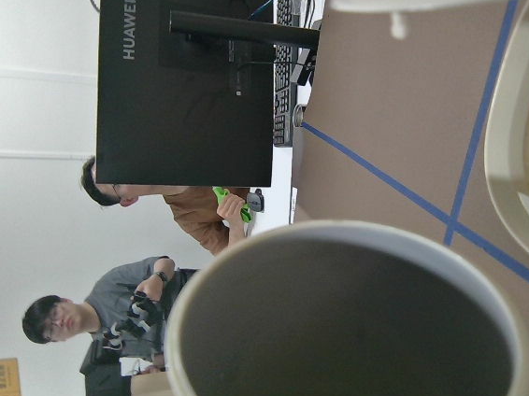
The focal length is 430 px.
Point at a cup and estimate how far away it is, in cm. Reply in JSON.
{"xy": [329, 315], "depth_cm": 17.9}
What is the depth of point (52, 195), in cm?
244.2
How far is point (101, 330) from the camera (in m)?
2.03
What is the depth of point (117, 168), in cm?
73.6
